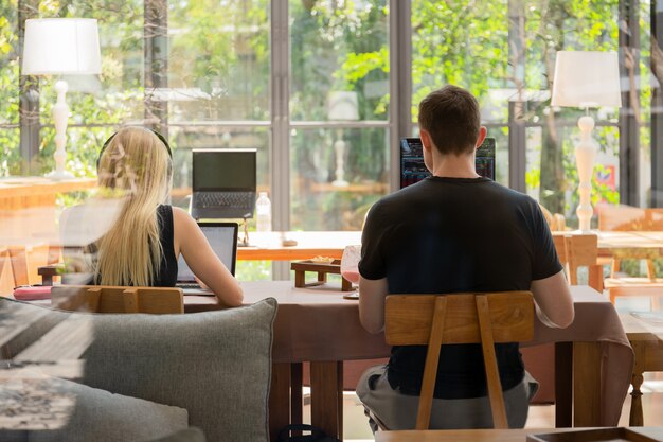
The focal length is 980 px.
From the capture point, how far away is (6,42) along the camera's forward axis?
629 centimetres

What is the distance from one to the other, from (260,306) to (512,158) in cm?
503

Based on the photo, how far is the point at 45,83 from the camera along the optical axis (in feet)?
21.2

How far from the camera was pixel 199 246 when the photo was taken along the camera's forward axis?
8.41ft

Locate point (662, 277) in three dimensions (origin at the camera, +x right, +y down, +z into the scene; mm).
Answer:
(1943, 330, 5730)

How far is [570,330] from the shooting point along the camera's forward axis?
2.63 meters

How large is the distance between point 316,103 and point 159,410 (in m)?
5.14

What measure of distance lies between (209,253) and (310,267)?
371 millimetres

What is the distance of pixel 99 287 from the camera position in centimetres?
241

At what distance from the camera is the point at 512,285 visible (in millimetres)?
2227

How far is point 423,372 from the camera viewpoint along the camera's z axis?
7.38 feet

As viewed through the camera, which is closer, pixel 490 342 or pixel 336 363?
pixel 490 342

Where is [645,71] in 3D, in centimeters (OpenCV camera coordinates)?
(210, -100, 653)

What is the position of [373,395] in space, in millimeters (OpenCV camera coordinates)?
(102, 425, 2375)

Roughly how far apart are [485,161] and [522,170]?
12.5 ft

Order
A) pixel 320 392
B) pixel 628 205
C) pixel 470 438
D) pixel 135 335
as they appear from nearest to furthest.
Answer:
pixel 470 438
pixel 135 335
pixel 320 392
pixel 628 205

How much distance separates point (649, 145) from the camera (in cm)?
657

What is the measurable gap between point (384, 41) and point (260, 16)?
2.93 feet

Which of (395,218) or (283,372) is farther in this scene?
(283,372)

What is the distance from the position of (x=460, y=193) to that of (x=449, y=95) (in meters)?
0.24

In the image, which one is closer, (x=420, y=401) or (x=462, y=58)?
(x=420, y=401)

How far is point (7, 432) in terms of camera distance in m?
1.96

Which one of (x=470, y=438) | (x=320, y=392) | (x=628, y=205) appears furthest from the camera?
(x=628, y=205)
